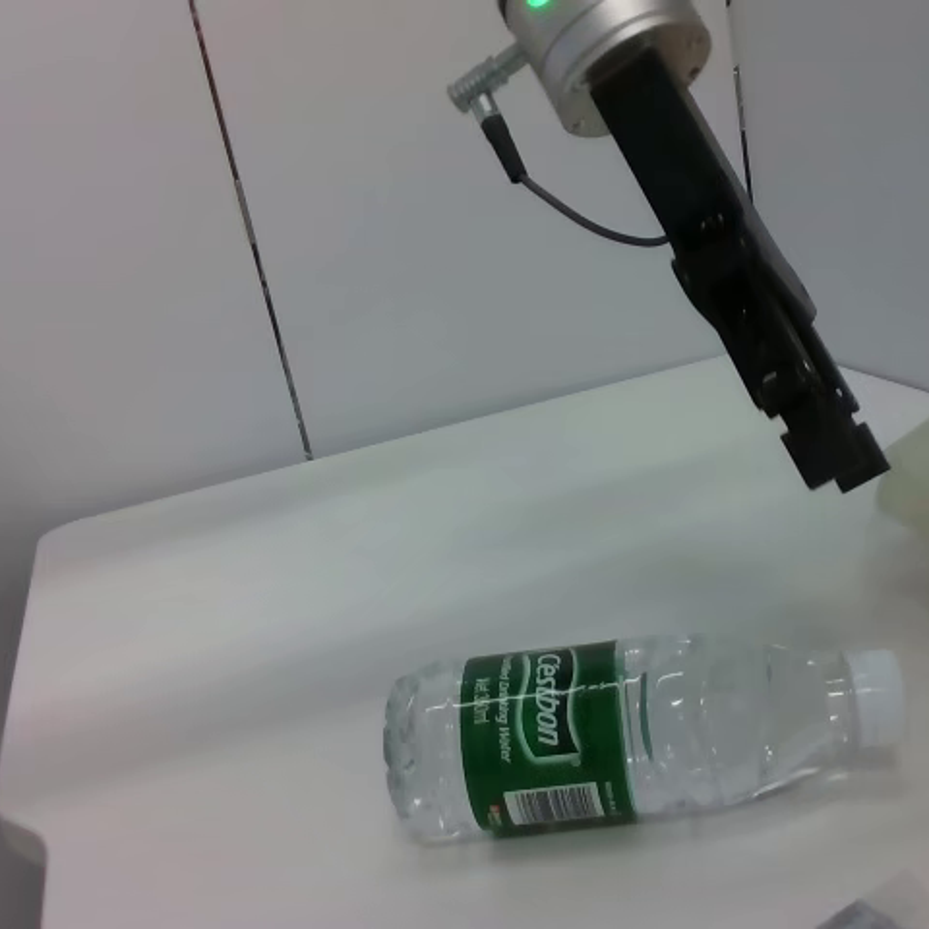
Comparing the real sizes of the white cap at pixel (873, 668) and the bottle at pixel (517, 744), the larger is the bottle.
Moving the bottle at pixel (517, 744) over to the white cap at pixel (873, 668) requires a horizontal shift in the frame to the right.
